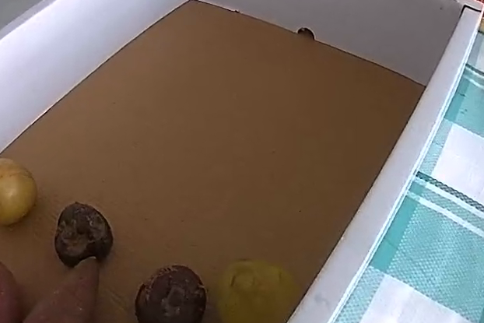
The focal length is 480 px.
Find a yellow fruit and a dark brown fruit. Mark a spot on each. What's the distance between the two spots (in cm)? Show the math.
Yellow fruit: at (258, 294), depth ≈ 25.6 cm
Dark brown fruit: at (172, 298), depth ≈ 27.8 cm
Difference across the image ≈ 4.8 cm
Depth difference = 27.8 - 25.6 = 2.2 cm
Distance = √(difference across the image² + depth difference²) = √(4.8² + 2.2²) = 5.3 cm
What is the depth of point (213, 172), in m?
0.36
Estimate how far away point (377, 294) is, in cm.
30.3
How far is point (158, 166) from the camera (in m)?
0.36
